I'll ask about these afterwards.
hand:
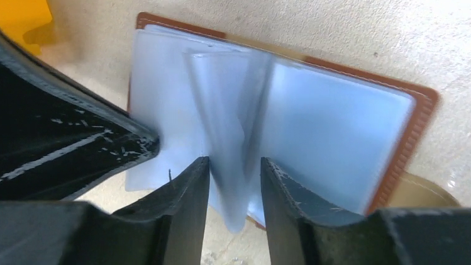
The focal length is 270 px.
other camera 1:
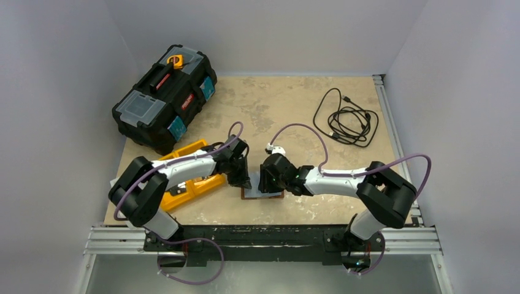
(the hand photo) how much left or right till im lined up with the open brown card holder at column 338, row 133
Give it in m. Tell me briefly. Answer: Roughly 0.052 metres to the right for the open brown card holder at column 338, row 133.
